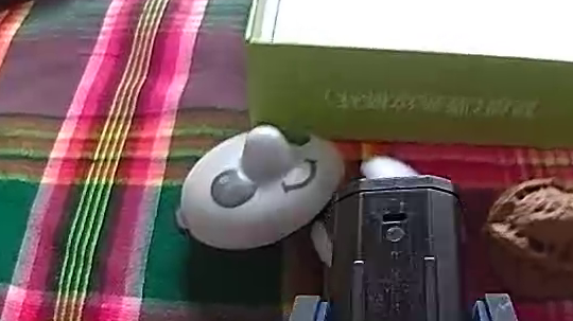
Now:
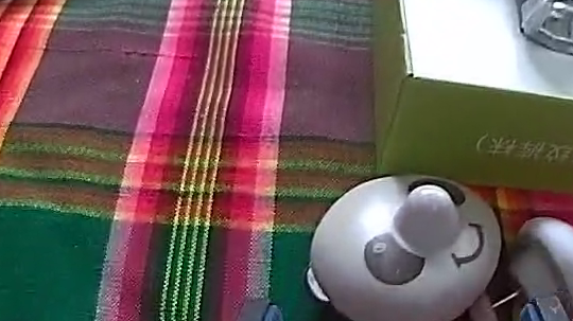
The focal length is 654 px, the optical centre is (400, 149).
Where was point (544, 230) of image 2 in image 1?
[372, 163]
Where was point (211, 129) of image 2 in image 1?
[125, 109]
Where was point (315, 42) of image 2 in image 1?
[221, 33]
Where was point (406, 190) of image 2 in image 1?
[251, 134]
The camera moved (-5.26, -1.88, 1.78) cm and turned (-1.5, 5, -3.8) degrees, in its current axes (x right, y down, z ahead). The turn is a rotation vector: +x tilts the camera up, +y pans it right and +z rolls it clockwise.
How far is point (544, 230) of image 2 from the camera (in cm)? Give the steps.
In image 1: (372, 163)
Lens distortion: small
Without the rotation = (372, 163) rotated by (1.5, -5, 3.8) degrees = (314, 142)
Parallax in x = 314 − 544 = -230 px
Pixels from centre = 314 − 400 = -86 px
Depth = (focal length × move right − pixels from centre × move ahead) / parallax = (654 × (-5.26) − (-86) × 1.78) / (-230) = (-3440.04 − (-153.08)) / (-230) = -3286.96 / (-230) = 14.3 cm
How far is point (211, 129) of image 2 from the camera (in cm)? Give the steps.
In image 1: (125, 109)
Lens distortion: too large to triangulate
Estimated depth ≈ 16.8 cm
